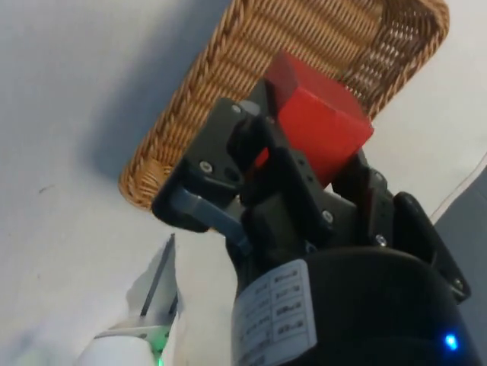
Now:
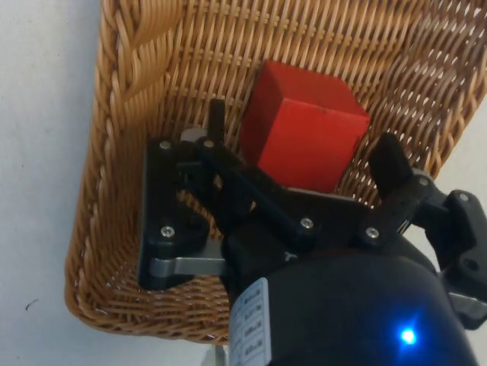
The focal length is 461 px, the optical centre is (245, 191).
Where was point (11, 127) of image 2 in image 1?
[101, 47]
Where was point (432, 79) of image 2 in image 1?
[365, 84]
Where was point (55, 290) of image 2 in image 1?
[70, 179]
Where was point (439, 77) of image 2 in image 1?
[369, 84]
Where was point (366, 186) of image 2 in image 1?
hidden
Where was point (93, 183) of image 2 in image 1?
[179, 98]
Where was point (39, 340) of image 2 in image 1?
[35, 221]
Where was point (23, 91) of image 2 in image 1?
[122, 24]
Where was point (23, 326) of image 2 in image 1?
[28, 207]
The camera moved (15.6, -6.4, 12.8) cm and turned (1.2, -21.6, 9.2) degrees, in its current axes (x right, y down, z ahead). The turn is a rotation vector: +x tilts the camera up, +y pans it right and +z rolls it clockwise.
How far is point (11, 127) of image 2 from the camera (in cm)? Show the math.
Match in image 1: (101, 47)
Lens distortion: small
Corrected for the turn = (101, 47) rotated by (-1.2, 21.6, -9.2) degrees = (260, 74)
Parallax in x = 260 - 11 = 249 px
Pixels from centre = 260 - 245 = 15 px
Depth = (focal length · move right - pixels from centre · move ahead) / parallax = (461 · 15.6 - 15 · 12.8) / 249 = (7191.6 - 192) / 249 = 6999.6 / 249 = 28.1 cm
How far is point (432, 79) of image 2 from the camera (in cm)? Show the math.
Match in image 1: (365, 84)
Lens distortion: small
Corrected for the turn = (365, 84) rotated by (-1.2, 21.6, -9.2) degrees = (556, 38)
Parallax in x = 556 - 432 = 124 px
Pixels from centre = 556 - 245 = 311 px
Depth = (focal length · move right - pixels from centre · move ahead) / parallax = (461 · 15.6 - 311 · 12.8) / 124 = (7191.6 - 3980.8) / 124 = 3210.8 / 124 = 25.9 cm
